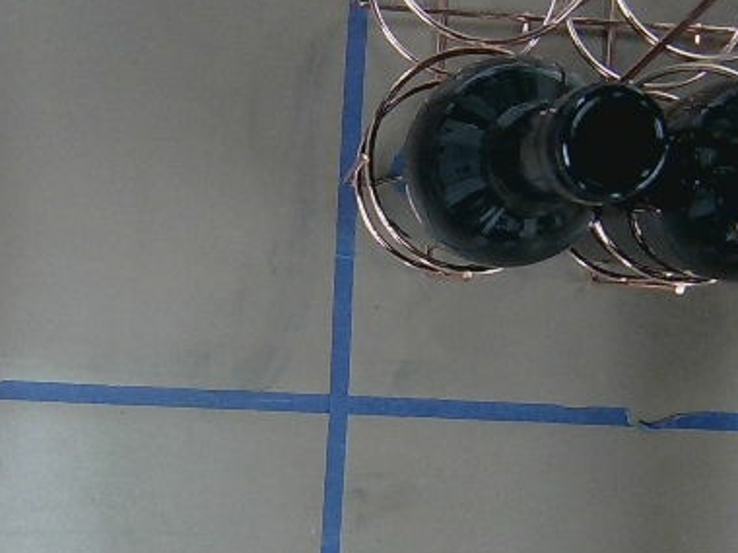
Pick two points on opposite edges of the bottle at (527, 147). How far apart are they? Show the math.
Physical span ≈ 6.5 cm
Edge pixels: (467, 69), (588, 225)
Span in the image = √((588 - 467)² + (225 - 69)²) = 197 px
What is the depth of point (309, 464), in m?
0.470
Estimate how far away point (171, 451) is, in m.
0.467
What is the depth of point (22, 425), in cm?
46.3
